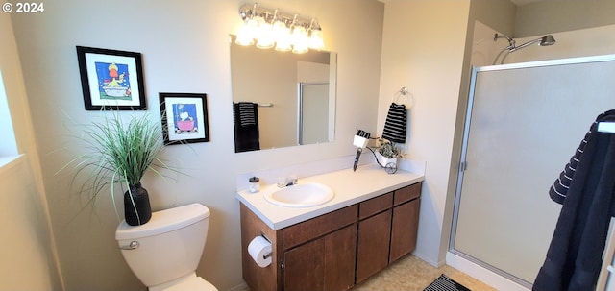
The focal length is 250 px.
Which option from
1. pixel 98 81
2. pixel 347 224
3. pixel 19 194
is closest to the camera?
pixel 19 194

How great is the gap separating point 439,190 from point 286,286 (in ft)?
4.85

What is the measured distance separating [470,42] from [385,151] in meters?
1.06

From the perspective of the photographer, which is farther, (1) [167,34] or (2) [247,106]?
(2) [247,106]

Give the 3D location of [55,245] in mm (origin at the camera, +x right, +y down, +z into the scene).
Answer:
(-1290, 511, 1279)

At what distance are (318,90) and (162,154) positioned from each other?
1.25m

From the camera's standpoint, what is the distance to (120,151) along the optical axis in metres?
1.25

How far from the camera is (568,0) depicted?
2238 millimetres

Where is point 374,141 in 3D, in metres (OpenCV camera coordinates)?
(0.68, -0.04, 2.56)

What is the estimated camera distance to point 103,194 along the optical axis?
137cm

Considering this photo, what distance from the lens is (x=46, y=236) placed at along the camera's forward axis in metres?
1.21

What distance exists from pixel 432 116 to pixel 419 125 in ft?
0.46

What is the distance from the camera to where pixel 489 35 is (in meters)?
2.12

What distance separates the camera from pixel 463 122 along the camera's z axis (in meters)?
2.07

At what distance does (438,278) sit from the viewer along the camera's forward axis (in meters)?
2.09

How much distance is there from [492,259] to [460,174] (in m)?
0.72

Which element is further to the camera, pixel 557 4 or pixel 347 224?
pixel 557 4

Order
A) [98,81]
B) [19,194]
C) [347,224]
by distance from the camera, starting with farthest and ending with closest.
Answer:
1. [347,224]
2. [98,81]
3. [19,194]

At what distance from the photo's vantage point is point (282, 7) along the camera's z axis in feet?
5.77

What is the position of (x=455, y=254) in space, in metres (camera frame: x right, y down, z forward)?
(1.32, 0.97, 2.23)

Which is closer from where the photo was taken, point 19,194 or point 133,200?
point 19,194

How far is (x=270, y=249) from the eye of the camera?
4.73ft

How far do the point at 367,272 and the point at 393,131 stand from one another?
1208 mm
